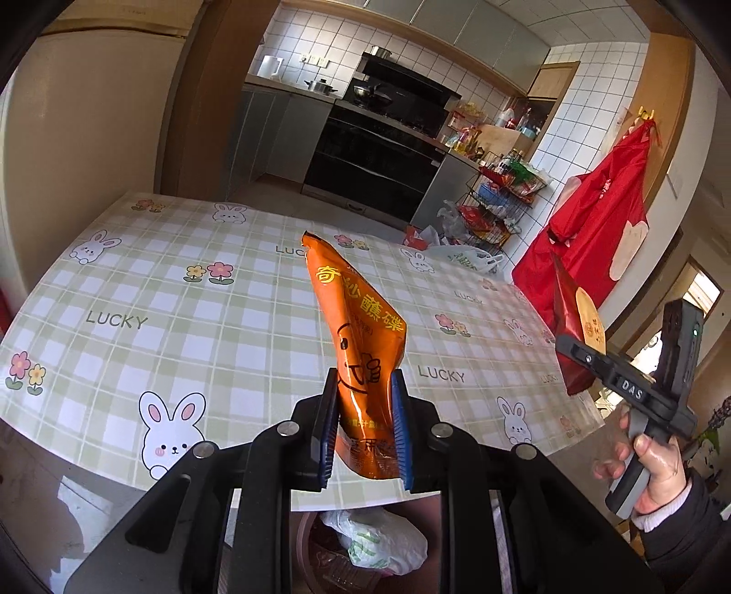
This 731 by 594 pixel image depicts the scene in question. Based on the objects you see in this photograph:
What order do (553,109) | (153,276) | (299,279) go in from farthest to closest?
(553,109)
(299,279)
(153,276)

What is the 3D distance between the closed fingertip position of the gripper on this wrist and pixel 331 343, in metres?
0.251

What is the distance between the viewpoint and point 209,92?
0.531 meters

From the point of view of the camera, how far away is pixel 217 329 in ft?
1.031

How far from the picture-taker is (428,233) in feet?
5.753

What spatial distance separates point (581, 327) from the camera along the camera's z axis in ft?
0.682

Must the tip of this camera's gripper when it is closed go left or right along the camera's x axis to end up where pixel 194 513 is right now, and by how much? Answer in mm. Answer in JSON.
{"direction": "left", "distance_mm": 38}

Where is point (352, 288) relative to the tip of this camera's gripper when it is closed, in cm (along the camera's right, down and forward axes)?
(-0.5, -4.2, 0.4)

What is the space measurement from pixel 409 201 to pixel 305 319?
1.961 meters

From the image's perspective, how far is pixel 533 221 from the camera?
1.439 meters

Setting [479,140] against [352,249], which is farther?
[479,140]

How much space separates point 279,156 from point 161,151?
1.498 meters

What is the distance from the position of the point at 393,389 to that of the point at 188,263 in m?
0.398

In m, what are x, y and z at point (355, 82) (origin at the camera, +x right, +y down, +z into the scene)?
(-0.067, -1.868, 1.840)

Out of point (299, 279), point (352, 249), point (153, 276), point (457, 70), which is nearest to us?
point (153, 276)

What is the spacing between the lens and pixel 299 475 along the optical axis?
65 millimetres

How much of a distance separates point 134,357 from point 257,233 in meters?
0.341

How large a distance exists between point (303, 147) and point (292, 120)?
229mm

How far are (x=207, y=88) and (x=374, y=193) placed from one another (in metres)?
1.673

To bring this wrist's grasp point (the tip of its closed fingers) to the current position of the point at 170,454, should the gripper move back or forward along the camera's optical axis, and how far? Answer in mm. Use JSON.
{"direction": "forward", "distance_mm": 54}

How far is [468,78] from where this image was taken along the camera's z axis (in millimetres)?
1834

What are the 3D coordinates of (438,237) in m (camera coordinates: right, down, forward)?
(0.493, -0.431, 1.764)

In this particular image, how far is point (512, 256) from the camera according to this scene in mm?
1572

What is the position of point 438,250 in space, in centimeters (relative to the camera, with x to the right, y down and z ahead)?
(43.6, -31.0, 157.2)

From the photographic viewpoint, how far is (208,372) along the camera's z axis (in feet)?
0.878

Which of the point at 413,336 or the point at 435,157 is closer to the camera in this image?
the point at 413,336
